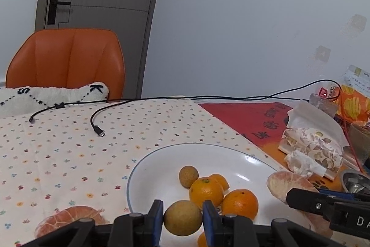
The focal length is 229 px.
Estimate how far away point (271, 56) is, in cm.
88.1
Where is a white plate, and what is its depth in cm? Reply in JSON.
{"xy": [155, 158], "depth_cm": 28.0}
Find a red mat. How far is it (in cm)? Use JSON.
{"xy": [250, 118], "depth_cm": 59.2}
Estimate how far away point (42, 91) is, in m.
0.66
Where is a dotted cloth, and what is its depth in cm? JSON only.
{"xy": [18, 155], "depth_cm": 27.7}
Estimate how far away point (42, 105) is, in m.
0.65
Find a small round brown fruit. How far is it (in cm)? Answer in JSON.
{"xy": [182, 217], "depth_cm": 14.4}
